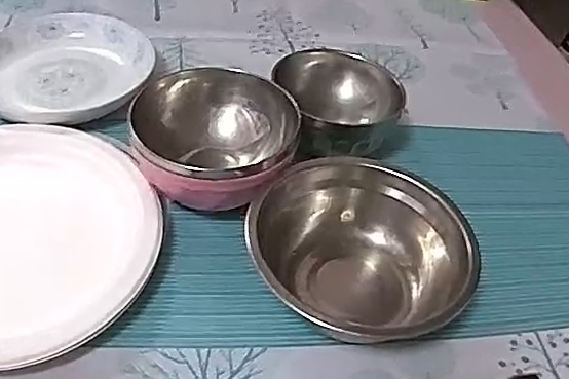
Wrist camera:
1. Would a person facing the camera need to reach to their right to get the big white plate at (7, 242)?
yes
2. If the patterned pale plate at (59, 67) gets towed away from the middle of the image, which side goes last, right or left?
right
